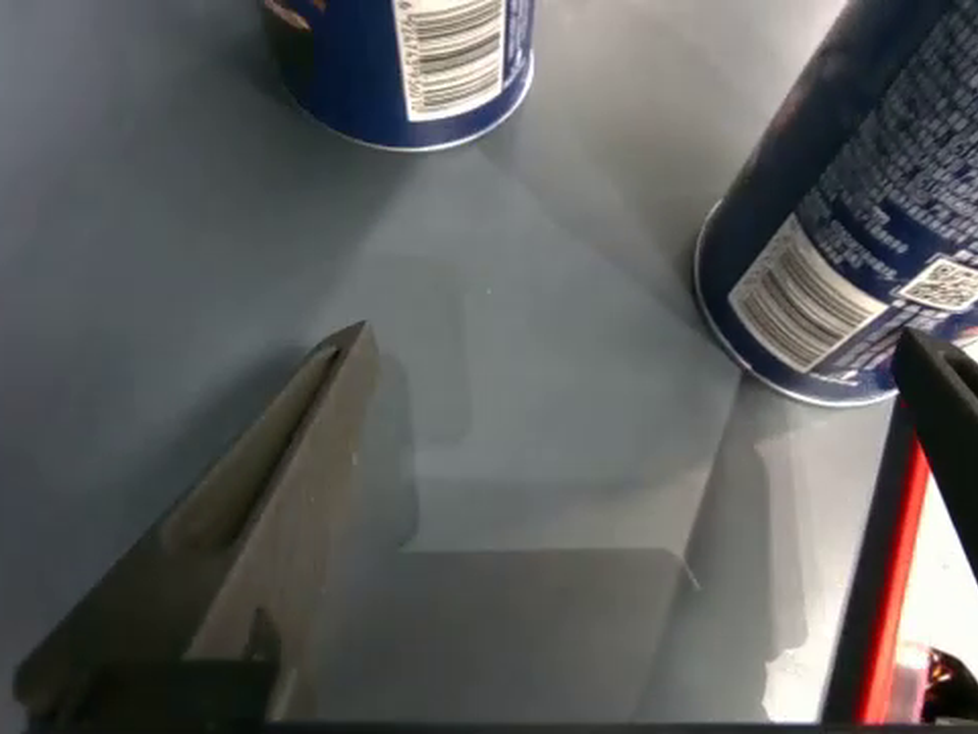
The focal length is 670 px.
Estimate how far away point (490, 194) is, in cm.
16.4
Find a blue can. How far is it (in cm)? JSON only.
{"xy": [408, 70], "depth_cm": 14.2}
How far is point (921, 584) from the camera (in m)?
0.149
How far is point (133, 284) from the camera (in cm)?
14.3
